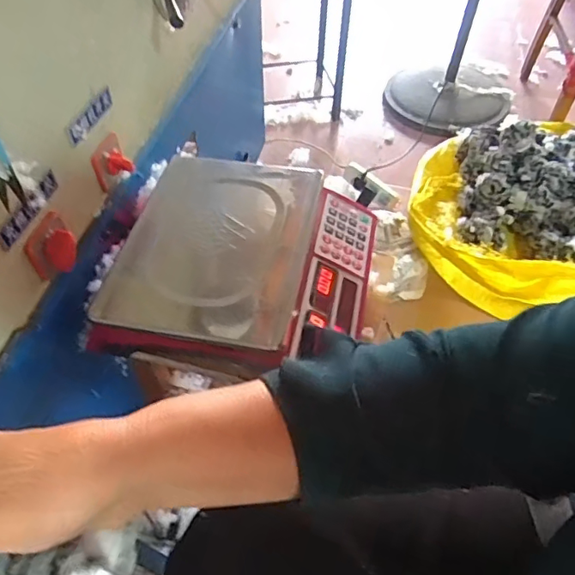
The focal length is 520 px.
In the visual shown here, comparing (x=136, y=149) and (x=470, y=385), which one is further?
(x=136, y=149)

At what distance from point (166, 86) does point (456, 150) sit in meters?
0.980

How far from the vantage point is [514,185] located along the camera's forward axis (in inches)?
53.29

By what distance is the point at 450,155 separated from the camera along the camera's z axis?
4.919 feet

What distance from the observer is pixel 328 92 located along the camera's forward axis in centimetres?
180.1

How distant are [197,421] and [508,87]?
187.0cm

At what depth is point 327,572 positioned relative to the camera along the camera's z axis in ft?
1.381

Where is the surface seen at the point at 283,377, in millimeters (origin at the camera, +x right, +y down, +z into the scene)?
(-2, 49, 294)

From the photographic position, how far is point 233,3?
3.304ft

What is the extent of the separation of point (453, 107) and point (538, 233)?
57.6 centimetres

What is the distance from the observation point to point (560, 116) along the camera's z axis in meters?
1.546

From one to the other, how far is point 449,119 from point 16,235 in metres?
1.499

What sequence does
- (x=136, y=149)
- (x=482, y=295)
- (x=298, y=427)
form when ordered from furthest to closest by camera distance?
1. (x=482, y=295)
2. (x=136, y=149)
3. (x=298, y=427)

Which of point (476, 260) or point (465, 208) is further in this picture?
point (465, 208)

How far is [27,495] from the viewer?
0.229 m

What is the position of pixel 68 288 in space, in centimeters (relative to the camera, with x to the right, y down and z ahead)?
(-26.1, 0.1, 62.7)

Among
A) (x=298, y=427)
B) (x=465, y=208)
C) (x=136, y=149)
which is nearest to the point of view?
(x=298, y=427)

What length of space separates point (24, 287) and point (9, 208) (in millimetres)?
95

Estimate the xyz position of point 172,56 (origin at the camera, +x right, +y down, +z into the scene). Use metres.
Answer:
(-0.177, -0.358, 0.788)

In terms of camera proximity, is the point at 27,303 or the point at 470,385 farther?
the point at 27,303

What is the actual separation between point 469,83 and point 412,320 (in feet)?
3.212

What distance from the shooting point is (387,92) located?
5.753ft

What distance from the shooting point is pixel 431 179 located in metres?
1.343
